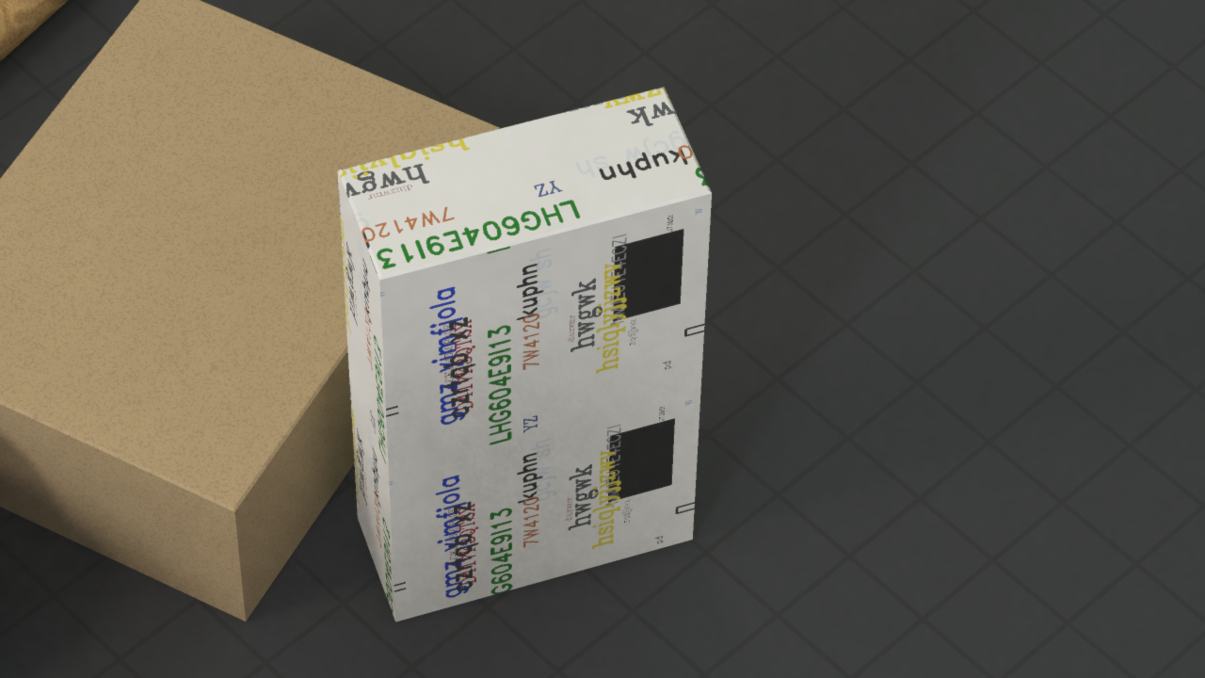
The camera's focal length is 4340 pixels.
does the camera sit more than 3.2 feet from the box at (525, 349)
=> Yes.
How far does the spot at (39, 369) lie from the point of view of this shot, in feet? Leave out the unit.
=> 4.3
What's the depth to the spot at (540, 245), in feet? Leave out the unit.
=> 3.9
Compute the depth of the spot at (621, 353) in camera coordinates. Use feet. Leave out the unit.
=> 4.1
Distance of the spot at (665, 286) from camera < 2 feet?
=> No.
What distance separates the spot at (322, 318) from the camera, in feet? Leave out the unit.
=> 4.3
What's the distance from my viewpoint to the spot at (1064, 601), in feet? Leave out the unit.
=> 4.4
